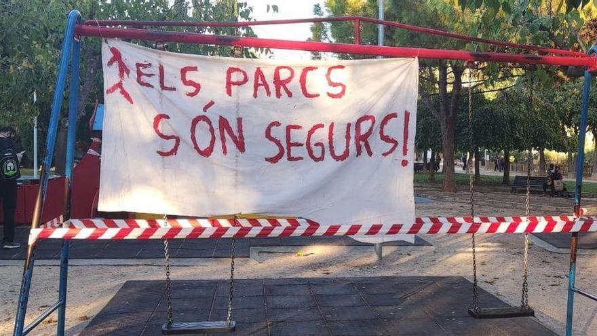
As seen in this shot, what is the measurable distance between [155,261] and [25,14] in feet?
19.8

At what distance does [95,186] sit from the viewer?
10164 mm

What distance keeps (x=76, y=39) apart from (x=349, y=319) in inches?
135

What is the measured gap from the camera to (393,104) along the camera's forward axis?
407 cm

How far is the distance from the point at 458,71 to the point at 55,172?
15073 millimetres

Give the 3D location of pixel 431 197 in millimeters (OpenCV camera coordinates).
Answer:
(5089, 1145, 18922)

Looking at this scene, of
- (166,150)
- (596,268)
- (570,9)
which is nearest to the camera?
(166,150)

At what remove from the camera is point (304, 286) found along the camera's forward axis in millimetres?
6000

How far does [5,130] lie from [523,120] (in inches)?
900

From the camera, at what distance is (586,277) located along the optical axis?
22.4ft

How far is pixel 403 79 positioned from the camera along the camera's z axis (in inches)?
161

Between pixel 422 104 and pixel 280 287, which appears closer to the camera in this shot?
pixel 280 287

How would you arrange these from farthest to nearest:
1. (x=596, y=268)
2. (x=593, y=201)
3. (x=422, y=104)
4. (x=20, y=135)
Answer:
(x=20, y=135), (x=422, y=104), (x=593, y=201), (x=596, y=268)

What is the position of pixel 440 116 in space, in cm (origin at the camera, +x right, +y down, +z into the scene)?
(613, -223, 2128)

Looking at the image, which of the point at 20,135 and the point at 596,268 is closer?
the point at 596,268

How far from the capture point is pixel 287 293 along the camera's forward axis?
5.68 meters

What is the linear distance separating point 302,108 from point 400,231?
49.4 inches

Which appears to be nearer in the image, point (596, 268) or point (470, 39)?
point (470, 39)

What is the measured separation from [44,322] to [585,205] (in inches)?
695

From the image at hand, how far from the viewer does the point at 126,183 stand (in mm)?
3795

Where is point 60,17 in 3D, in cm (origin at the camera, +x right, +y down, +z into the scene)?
(-501, -317, 1039)

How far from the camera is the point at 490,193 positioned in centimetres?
2250

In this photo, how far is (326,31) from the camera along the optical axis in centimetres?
2445
